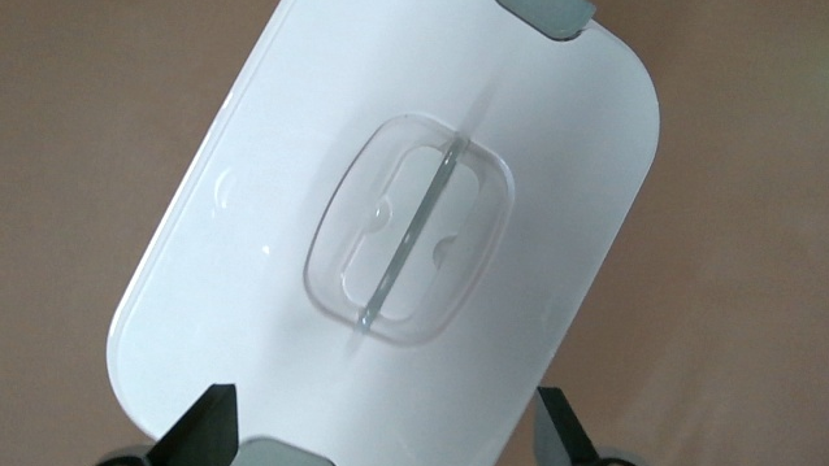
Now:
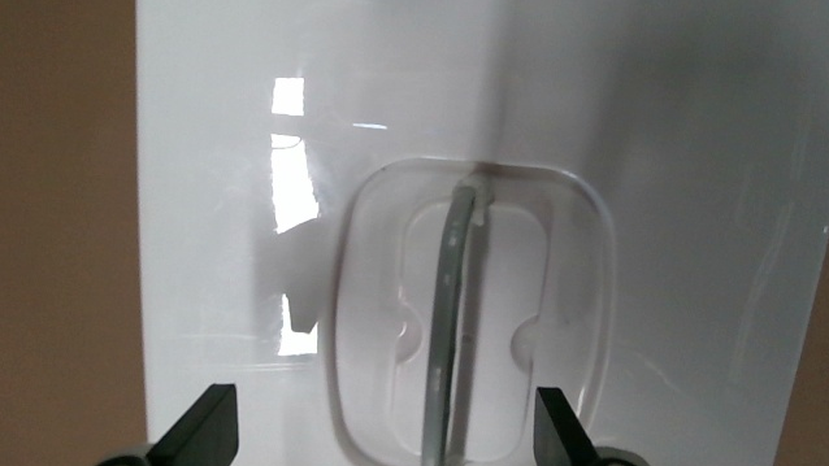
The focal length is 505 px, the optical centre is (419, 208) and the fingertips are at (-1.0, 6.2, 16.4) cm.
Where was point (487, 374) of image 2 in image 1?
[414, 260]
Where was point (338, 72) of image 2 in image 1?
[409, 52]
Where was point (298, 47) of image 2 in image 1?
[394, 26]
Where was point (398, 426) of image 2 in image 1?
[347, 276]
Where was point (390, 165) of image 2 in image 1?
[412, 115]
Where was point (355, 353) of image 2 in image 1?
[339, 215]
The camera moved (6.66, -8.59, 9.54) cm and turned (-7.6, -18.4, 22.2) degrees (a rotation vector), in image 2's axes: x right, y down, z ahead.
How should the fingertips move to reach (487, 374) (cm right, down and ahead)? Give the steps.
Same point in image 1: (414, 260)
Lens distortion: small
With the camera's turn undone = (414, 260) rotated by (7.6, 18.4, -22.2) degrees = (585, 160)
Shift in y = 160 - 374 = -214 px
Pixels from centre = 160 - 208 = -48 px
Depth = (focal length * move down - pixels from centre * move ahead) / shift = (505 * (-8.59) - (-48) * 9.54) / (-214) = (-4337.95 - (-457.92)) / (-214) = -3880.03 / (-214) = 18.1 cm
Right of the camera = (x - centre x) * depth / focal length = (487 - 419) * 18.1 / 505 = 2.4 cm
Down from the camera = (y - centre y) * depth / focal length = (374 - 208) * 18.1 / 505 = 5.9 cm
Offset = (right, down, depth) - fingertips = (2.4, 5.9, 18.1) - (-1.0, 6.2, 16.4) = (3.4, -0.3, 1.7) cm
Between the fingers? no
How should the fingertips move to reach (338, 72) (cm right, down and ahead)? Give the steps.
Same point in image 1: (409, 52)
Lens distortion: small
With the camera's turn undone = (409, 52) rotated by (7.6, 18.4, -22.2) degrees = (497, -45)
Shift in x = 497 - 338 = 159 px
Pixels from centre = 497 - 419 = 78 px
Depth = (focal length * move right - pixels from centre * move ahead) / shift = (505 * 6.66 - 78 * 9.54) / 159 = (3363.3 - 744.12) / 159 = 2619.18 / 159 = 16.5 cm
Right of the camera = (x - centre x) * depth / focal length = (338 - 419) * 16.5 / 505 = -2.6 cm
Down from the camera = (y - centre y) * depth / focal length = (72 - 208) * 16.5 / 505 = -4.4 cm
Offset = (right, down, depth) - fingertips = (-2.6, -4.4, 16.5) - (-1.0, 6.2, 16.4) = (-1.6, -10.6, 0.1) cm
Between the fingers? no
